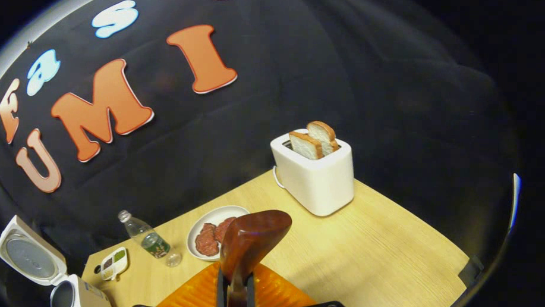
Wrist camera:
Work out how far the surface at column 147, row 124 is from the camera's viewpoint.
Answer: 52.1 centimeters
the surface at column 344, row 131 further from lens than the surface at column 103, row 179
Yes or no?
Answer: yes
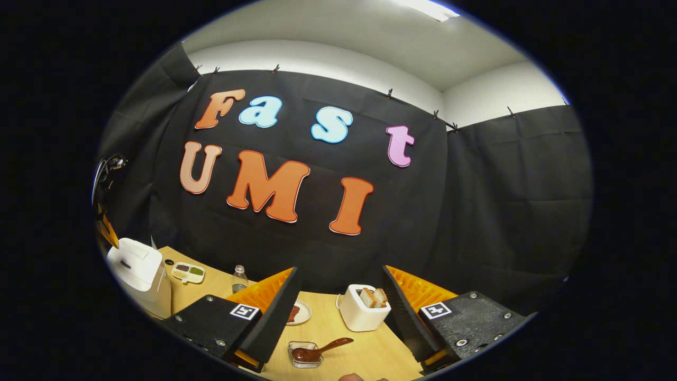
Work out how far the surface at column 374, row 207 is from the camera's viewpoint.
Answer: 82.0 centimeters
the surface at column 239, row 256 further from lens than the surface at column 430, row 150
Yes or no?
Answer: no
